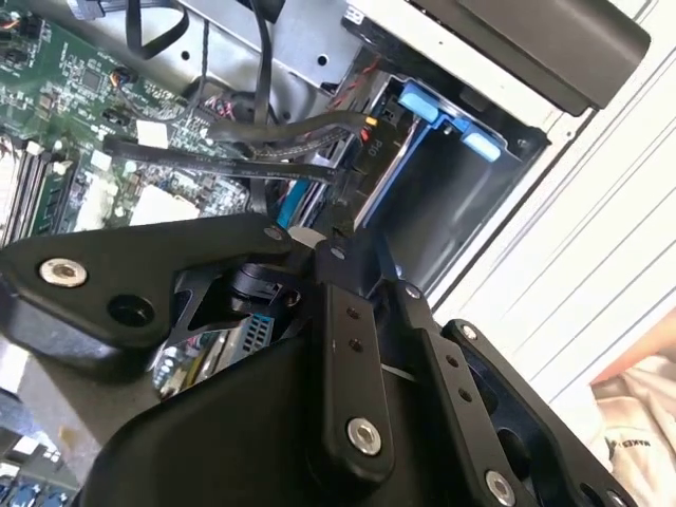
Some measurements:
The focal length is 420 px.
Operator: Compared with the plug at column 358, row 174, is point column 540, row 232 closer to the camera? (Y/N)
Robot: N
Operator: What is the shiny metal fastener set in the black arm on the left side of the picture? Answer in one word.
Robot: Screw
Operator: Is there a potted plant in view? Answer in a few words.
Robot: No, there isn't one.
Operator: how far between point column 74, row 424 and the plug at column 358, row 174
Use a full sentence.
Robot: Measured in 3D, the distance from point column 74, row 424 to the plug at column 358, row 174 is 14.6 cm.
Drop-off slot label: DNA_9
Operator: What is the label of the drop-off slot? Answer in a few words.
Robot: DNA_9
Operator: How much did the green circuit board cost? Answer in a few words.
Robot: Can't tell from the photo.
